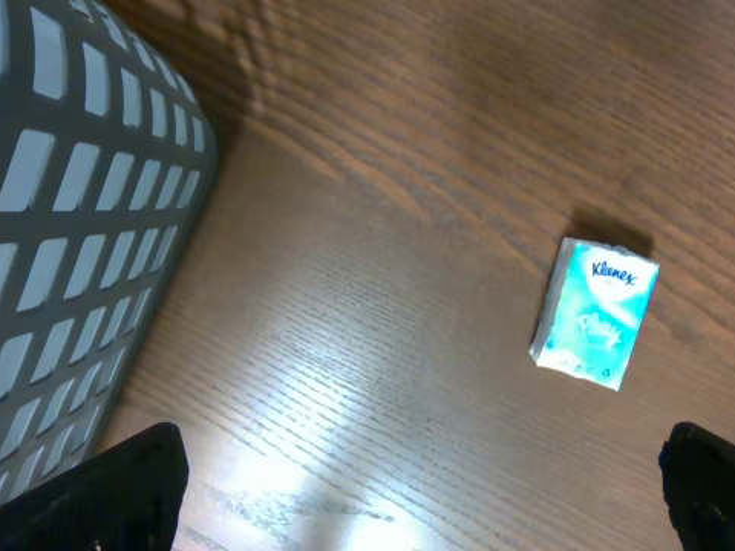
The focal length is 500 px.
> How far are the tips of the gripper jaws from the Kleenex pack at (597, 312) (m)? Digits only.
0.205
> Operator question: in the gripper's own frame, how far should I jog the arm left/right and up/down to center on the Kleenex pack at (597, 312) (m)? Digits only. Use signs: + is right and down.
(0.099, 0.067)
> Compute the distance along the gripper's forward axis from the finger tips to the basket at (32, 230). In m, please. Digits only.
0.072
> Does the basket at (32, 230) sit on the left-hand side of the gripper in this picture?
yep
